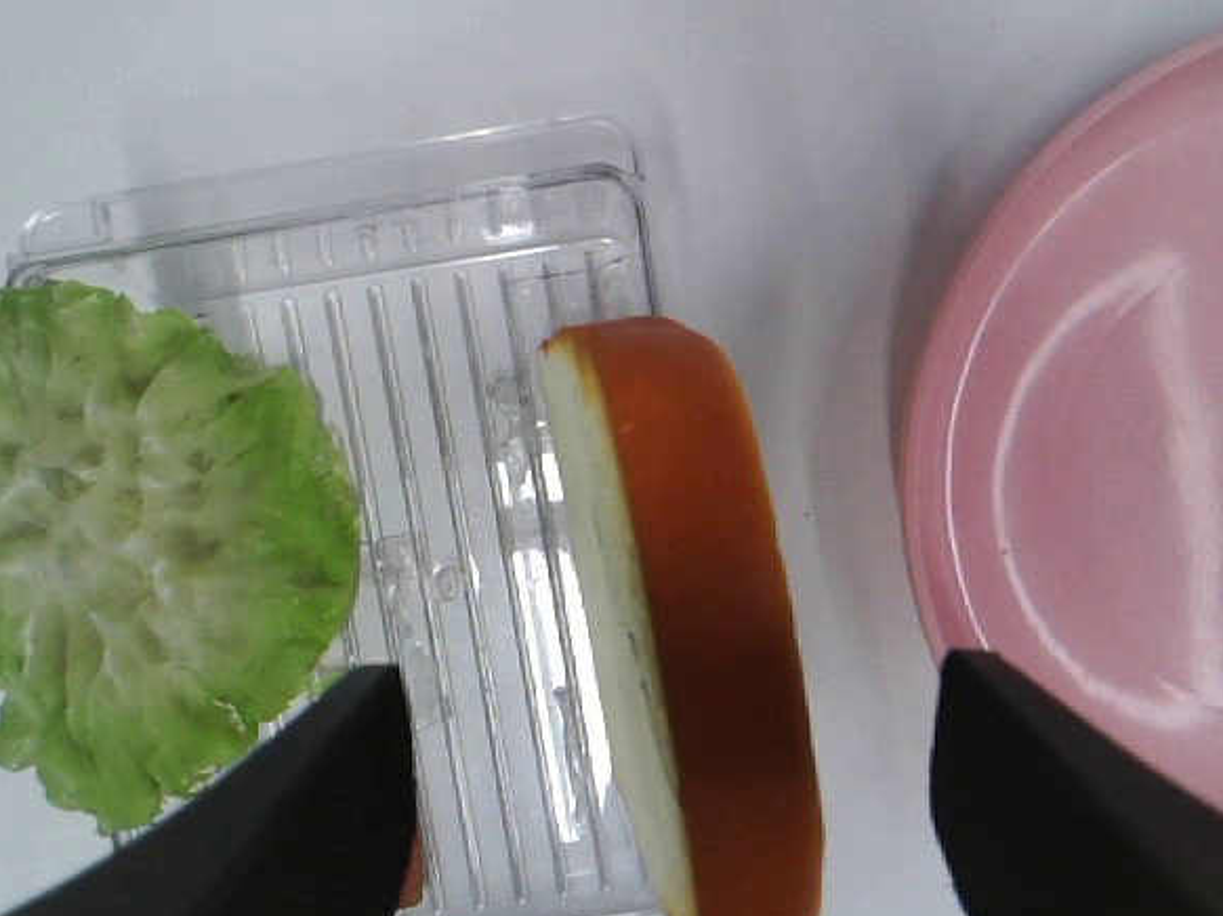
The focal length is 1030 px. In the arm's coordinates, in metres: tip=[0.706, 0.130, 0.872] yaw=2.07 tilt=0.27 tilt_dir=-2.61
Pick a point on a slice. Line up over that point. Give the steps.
Slice: pixel (679, 568)
Spot straight below the gripper: (662, 713)
Offset right in the picture ≈ 0.002 m
Offset up in the picture ≈ 0.017 m
Picture right, in the arm's axes = (cos(yaw), sin(yaw)) = (cos(2.07), sin(2.07)) = (-0.479, 0.878)
Picture up, in the arm's axes = (-sin(yaw), cos(yaw)) = (-0.878, -0.479)
Move = offset right · picture right + offset up · picture up = 0.002 · (-0.479, 0.878) + 0.017 · (-0.878, -0.479) = (-0.016, -0.006) m
Goal = tip + move = (0.706, 0.130) + (-0.016, -0.006) = (0.690, 0.124) m
Distance to move = √((-0.016)² + (-0.006)²) = 0.017 m
Lined up before moving (within 0.02 m)? 0.017 < 0.02, so yes
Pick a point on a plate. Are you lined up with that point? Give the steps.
Plate: pixel (1123, 435)
Spot straight below the gripper: (662, 713)
Offset right in the picture ≈ 0.113 m
Offset up in the picture ≈ 0.026 m
Picture right, in the arm's axes = (cos(yaw), sin(yaw)) = (cos(2.07), sin(2.07)) = (-0.479, 0.878)
Picture up, in the arm's axes = (-sin(yaw), cos(yaw)) = (-0.878, -0.479)
Move = offset right · picture right + offset up · picture up = 0.113 · (-0.479, 0.878) + 0.026 · (-0.878, -0.479) = (-0.077, 0.087) m
Goal = tip + move = (0.706, 0.130) + (-0.077, 0.087) = (0.629, 0.217) m
Distance to move = √((-0.077)² + 0.087²) = 0.116 m
Lined up (within 0.02 m)? 0.116 ≥ 0.02, so no
